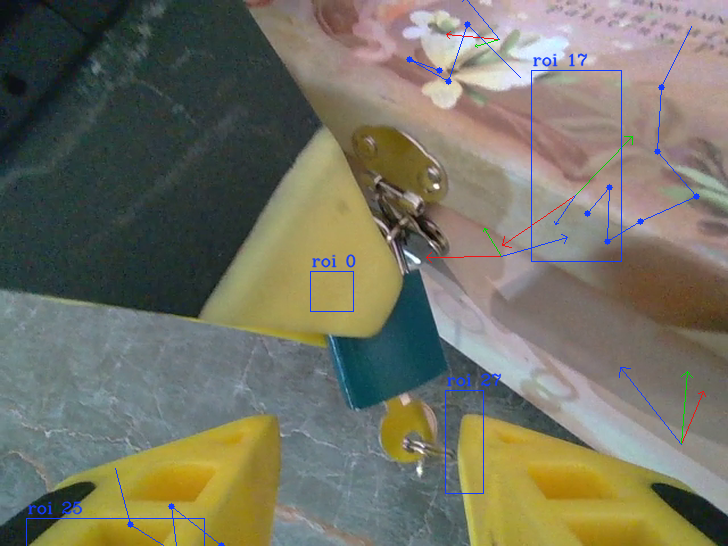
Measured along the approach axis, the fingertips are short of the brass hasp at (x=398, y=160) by twenty-one millimetres.
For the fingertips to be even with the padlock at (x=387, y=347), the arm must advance eight millimetres.
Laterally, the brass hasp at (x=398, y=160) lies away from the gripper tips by six millimetres to the right.
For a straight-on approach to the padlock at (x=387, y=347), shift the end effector four millimetres to the right and seventeen millimetres up.
